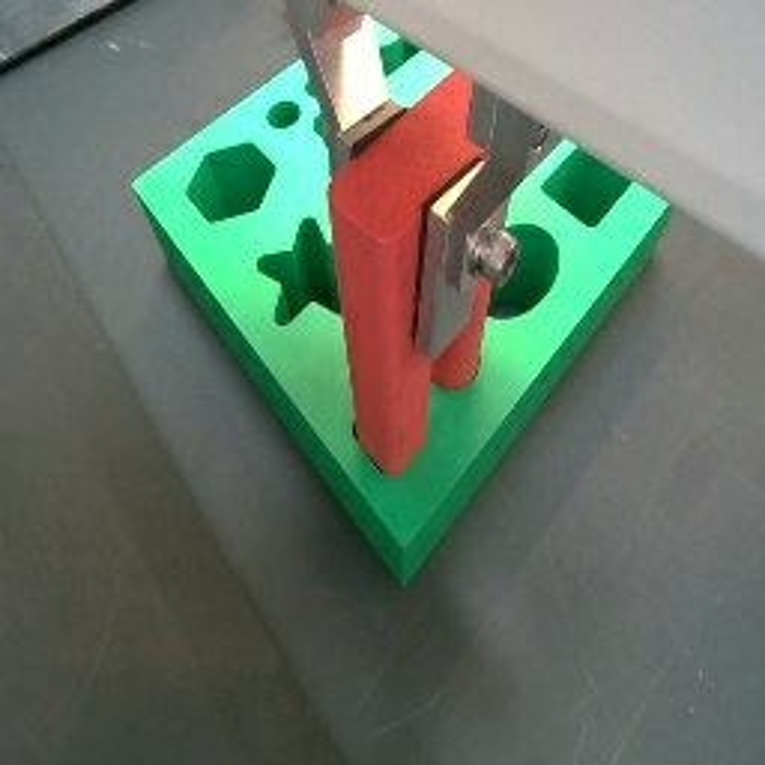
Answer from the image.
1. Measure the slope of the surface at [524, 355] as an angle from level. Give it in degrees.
1
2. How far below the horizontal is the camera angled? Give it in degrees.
58
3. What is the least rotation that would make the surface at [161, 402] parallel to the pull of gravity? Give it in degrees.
90
